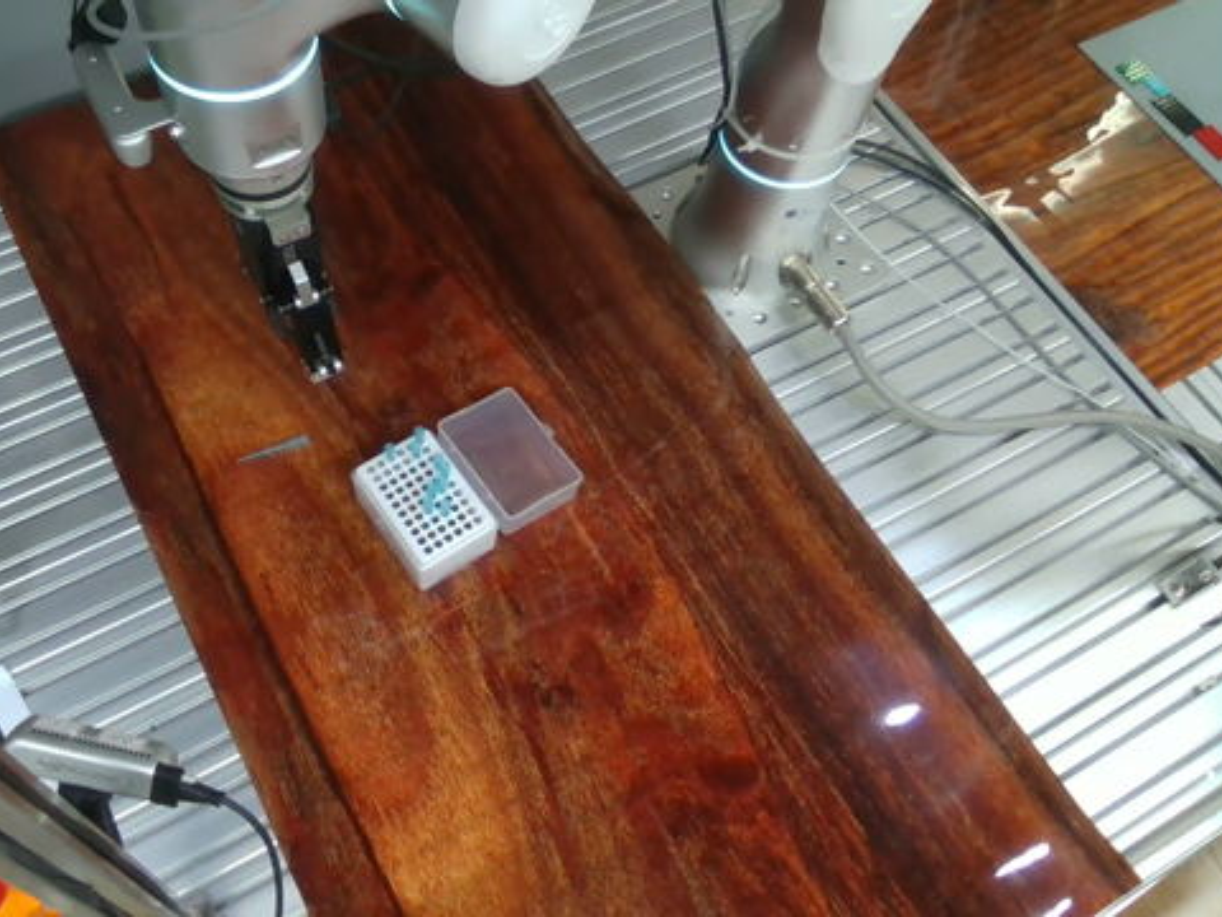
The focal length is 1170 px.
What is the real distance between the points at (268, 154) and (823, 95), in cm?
50.2
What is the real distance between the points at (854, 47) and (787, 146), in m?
0.125
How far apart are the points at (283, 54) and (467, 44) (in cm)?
11.3
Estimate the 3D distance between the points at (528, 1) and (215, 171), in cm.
23.8
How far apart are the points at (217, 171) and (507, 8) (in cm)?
22.8
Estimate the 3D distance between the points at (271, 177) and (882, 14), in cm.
49.2
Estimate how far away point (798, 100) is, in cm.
99.1
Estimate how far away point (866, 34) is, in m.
0.912
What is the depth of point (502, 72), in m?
0.646
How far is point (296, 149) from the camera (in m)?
0.737
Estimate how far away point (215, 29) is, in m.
0.633
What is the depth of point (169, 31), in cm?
64.1
